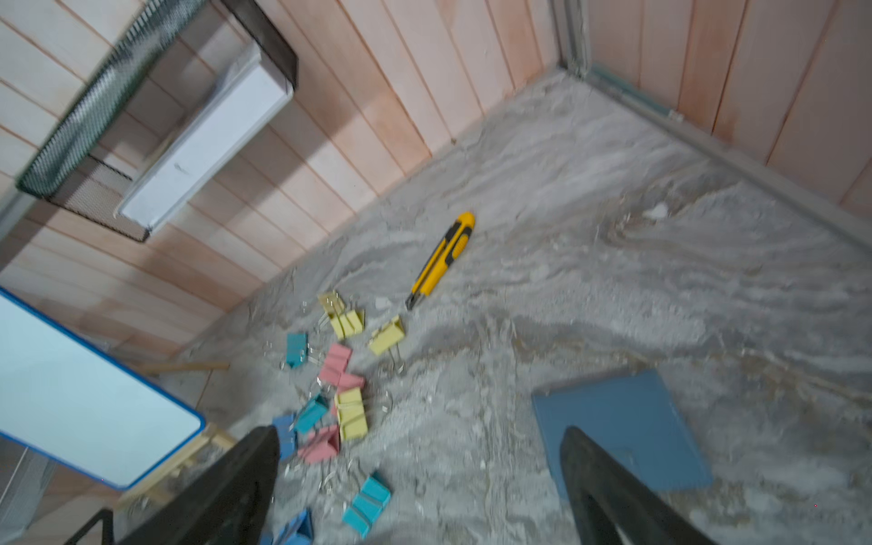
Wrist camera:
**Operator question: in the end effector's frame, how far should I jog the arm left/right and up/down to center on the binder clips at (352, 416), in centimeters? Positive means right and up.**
(-8.5, -23.6)

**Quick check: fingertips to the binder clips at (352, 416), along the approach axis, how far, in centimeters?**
20.2

